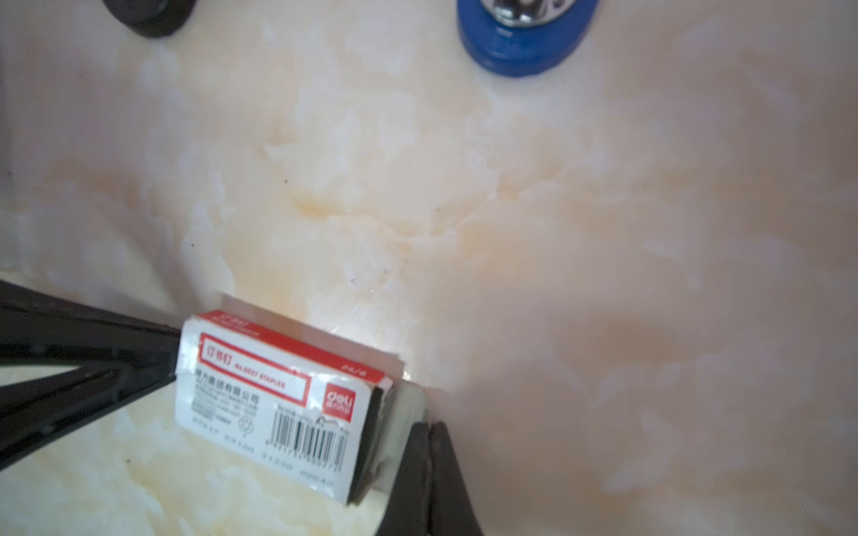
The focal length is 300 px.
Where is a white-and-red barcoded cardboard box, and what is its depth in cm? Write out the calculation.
Position in the image: (272, 397)
Opposite edges: (176, 366), (374, 441)
Apparent size = √((374 - 176)² + (441 - 366)²) = 212 px
Physical size ≈ 7.3 cm
Distance = focal length · physical size / apparent size = 300 · 7.3 / 212 = 10.3 cm
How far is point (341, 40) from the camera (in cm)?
9.5
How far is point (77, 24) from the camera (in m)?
0.116
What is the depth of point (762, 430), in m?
0.079
